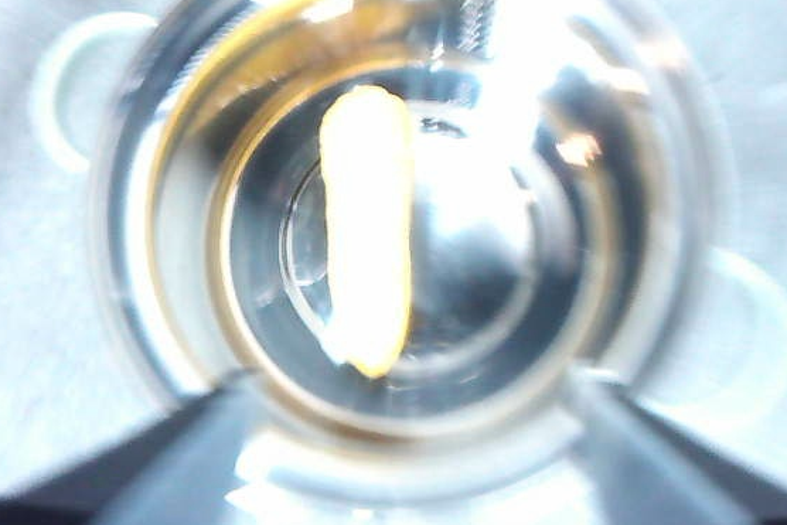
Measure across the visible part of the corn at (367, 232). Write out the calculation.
True size ≈ 4.1 cm
Edges: (326, 232), (411, 232)
Apparent size = 411 - 326 = 85 px
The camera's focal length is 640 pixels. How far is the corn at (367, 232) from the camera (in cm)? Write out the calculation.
Depth = focal length × true size / apparent size = 640 × 4.1 / 85 = 30.9 cm
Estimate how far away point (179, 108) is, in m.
0.281
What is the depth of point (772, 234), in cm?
37.6
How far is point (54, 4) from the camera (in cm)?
39.6
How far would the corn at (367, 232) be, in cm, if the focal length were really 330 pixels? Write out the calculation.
Depth = focal length × true size / apparent size = 330 × 4.1 / 85 = 15.9 cm
